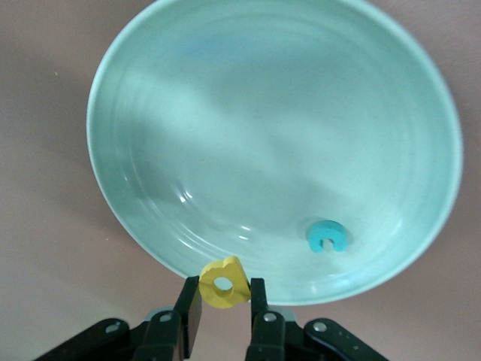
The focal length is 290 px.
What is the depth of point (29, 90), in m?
0.186
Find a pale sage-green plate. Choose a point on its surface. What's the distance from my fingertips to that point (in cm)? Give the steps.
Where the fingertips would meet: pixel (224, 293), depth ≈ 16.4 cm
Pale sage-green plate: pixel (226, 113), depth ≈ 16.3 cm
Ahead = object depth - fingertip depth = 16.3 - 16.4 = -0.1 cm
Right of the fingertips ≈ 0.1 cm
Down from the fingertips ≈ -10.2 cm
Total distance = √(ahead² + right² + down²) = √((-0.1)² + 0.1² + (-10.2)²) = 10.2 cm
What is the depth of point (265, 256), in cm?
21.3
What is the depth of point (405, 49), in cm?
11.7
